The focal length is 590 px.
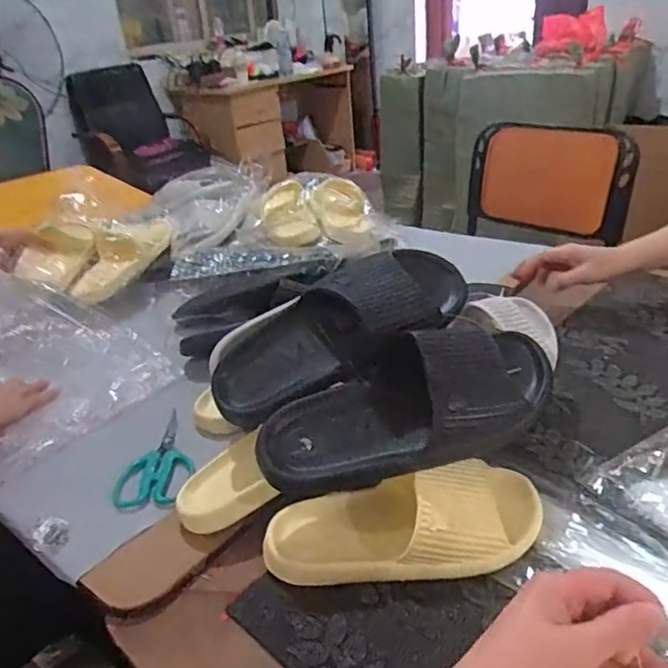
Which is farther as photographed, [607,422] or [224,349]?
[607,422]

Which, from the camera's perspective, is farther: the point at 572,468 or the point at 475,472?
the point at 572,468

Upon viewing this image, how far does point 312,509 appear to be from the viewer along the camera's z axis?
0.57m

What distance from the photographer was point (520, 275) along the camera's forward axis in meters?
0.93

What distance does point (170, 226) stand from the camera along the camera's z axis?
1102 mm

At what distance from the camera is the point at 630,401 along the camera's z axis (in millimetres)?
718

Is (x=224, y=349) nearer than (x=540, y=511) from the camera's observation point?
No

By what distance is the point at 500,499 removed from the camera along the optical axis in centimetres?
53.8

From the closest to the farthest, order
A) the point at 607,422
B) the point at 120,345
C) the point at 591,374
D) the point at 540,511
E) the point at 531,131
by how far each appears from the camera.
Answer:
1. the point at 540,511
2. the point at 607,422
3. the point at 591,374
4. the point at 120,345
5. the point at 531,131

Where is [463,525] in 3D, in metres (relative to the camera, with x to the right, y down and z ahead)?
(0.112, 0.166, 0.512)

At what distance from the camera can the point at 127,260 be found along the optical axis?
1.02m

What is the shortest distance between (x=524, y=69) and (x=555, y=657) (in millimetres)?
2633

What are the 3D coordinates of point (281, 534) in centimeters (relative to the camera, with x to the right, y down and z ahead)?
(-4.8, 18.7, 55.1)

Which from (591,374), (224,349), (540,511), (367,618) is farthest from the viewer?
(591,374)

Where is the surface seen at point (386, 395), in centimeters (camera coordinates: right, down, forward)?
(5.0, 5.8, 56.5)

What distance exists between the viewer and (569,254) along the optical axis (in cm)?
89.0

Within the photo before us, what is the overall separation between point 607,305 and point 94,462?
2.558 feet

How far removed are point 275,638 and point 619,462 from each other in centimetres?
36.6

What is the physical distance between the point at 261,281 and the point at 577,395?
1.530 feet

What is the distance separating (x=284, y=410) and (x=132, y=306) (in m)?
0.58

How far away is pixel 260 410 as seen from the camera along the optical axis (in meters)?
0.57

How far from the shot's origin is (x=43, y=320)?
0.91 metres

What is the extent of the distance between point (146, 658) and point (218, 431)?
0.881 ft
